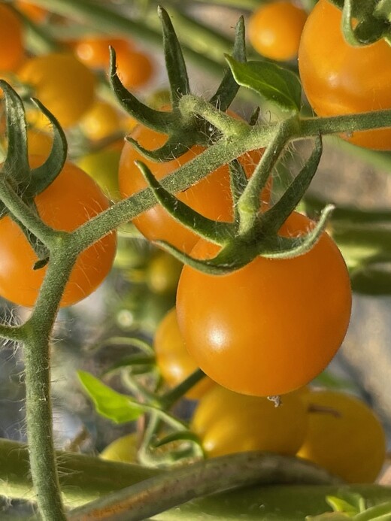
Query: Checking: how far is the ripe tomato seen at 267,316 from the tomato cluster seen at 296,429?
Result: 61 mm.
Query: I'd like the distance from the camera to the green plant stalk seen at 42,389.
Result: 133 mm.
Query: How wide is the green calyx seen at 179,89 from the gripper's point of view?
Result: 26 mm.
Query: Wider than 50 mm? I mean the ripe tomato seen at 267,316. (Y/N)
Result: N.
Query: So how far away from us is the green calyx seen at 179,89 in this picture?
Result: 148 mm.
